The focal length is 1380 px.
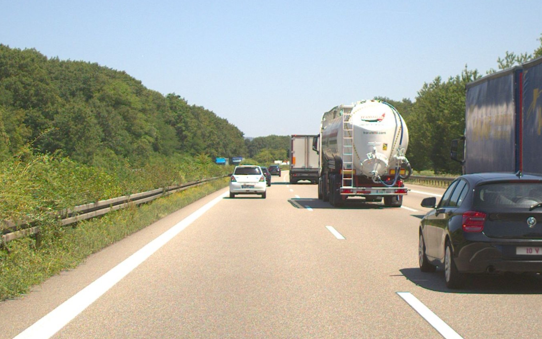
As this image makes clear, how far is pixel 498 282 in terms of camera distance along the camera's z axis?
1510 centimetres

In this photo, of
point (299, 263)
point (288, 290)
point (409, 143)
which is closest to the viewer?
point (288, 290)

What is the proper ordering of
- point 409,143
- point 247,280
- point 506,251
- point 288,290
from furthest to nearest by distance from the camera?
point 409,143, point 247,280, point 288,290, point 506,251

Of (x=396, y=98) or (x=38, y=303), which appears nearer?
(x=38, y=303)

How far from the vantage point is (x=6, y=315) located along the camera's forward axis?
1371cm

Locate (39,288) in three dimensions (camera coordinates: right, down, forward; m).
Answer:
(-2.67, 1.37, 15.88)

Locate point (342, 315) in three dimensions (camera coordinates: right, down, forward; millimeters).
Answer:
(721, 1457, 13836)

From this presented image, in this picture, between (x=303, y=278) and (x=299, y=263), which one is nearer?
(x=303, y=278)

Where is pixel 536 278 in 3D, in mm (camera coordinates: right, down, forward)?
(2895, 1172, 14990)

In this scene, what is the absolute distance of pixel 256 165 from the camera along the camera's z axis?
61372mm

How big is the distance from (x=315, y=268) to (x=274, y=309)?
5.60 metres

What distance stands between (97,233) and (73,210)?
82.3 inches

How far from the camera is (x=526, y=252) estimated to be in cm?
1507

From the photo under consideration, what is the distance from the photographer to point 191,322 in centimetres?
1323

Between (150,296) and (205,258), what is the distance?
657 cm

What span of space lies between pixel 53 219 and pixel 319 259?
441 cm

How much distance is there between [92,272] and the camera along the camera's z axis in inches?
754

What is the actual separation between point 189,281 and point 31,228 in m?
2.15

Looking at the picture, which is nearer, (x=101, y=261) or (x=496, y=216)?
(x=496, y=216)

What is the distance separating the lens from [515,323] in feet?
43.6

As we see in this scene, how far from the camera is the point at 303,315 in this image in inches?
552

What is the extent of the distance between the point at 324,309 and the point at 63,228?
7.88 m

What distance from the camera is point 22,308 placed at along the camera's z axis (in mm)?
14443
